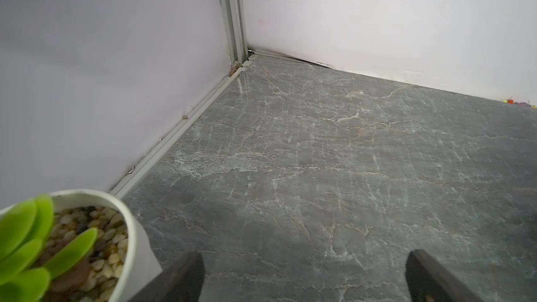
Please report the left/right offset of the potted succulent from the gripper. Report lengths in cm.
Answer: Relative to the jaws, the side-to-side position of the potted succulent is 10 cm to the left.
